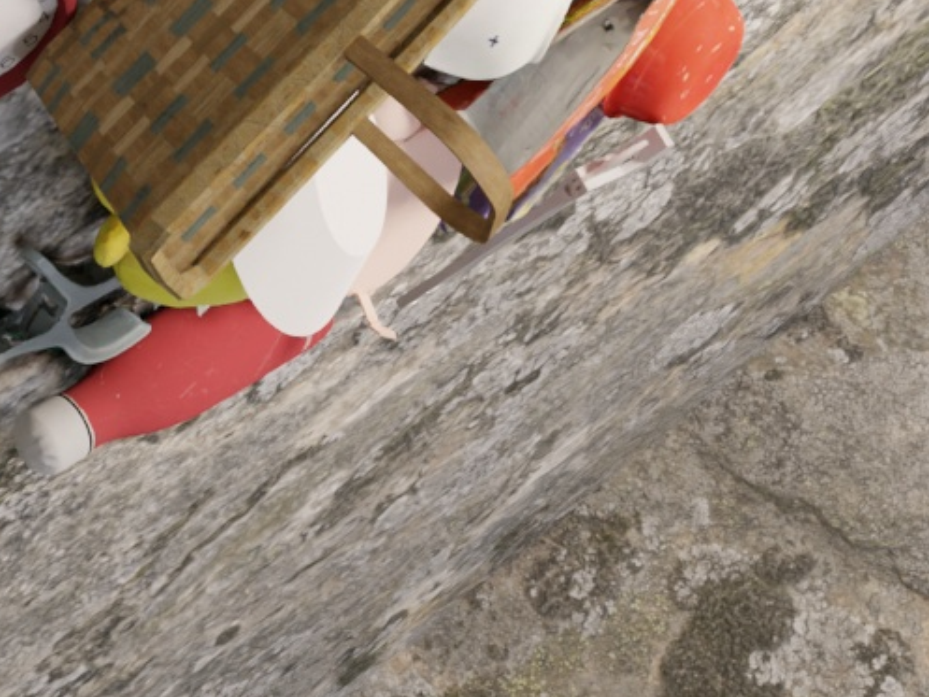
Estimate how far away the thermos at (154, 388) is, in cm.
110.8
